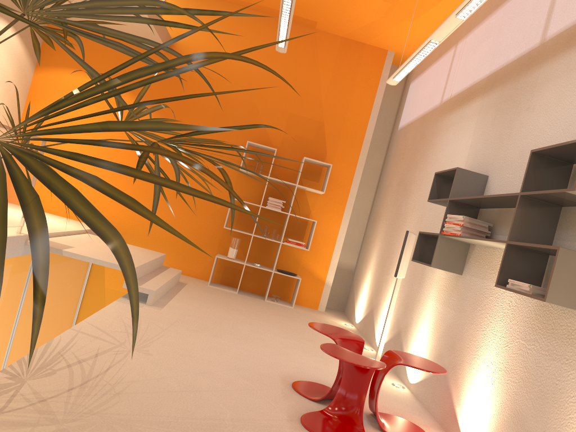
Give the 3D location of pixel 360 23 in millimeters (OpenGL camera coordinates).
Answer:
(946, 2514, -6528)

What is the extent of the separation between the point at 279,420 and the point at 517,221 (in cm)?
174

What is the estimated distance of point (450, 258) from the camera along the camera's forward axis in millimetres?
3805

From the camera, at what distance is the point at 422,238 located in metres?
4.27

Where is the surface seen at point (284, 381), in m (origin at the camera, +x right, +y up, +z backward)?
(-0.02, -1.18, -3.55)

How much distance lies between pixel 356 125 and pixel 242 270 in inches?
103

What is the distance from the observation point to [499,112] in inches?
155

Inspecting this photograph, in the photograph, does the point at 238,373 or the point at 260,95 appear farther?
the point at 260,95

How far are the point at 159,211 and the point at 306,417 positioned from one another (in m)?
4.61

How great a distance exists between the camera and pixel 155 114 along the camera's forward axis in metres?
6.95

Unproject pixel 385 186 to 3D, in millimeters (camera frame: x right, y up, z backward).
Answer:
(1370, 415, -7003)

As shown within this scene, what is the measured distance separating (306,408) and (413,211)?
292 cm

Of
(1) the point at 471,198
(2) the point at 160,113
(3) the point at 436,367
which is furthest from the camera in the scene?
(2) the point at 160,113

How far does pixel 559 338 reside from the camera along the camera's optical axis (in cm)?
251

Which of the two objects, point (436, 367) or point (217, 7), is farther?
point (217, 7)

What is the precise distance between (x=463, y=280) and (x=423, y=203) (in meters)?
1.53

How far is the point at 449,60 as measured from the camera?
5638mm

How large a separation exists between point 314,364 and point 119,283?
12.3 feet

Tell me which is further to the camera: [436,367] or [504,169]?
[504,169]

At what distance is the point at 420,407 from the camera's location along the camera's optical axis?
12.5 feet

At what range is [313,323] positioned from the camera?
3.54 meters

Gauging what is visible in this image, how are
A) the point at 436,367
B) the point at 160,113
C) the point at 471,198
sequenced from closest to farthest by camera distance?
the point at 436,367 < the point at 471,198 < the point at 160,113

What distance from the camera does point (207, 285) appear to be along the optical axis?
6.66m
